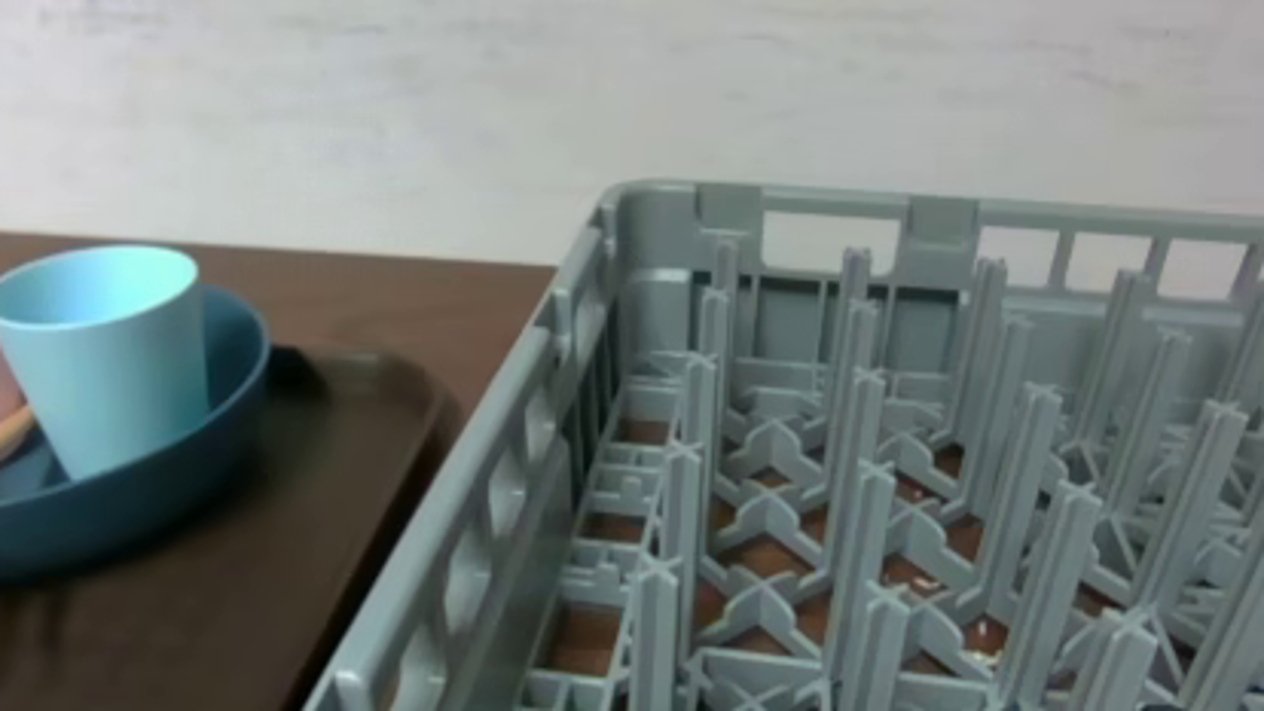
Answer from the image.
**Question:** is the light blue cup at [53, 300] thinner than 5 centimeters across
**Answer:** no

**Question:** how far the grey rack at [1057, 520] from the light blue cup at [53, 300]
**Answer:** approximately 37 centimeters

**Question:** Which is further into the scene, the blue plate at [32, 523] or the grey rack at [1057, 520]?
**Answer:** the blue plate

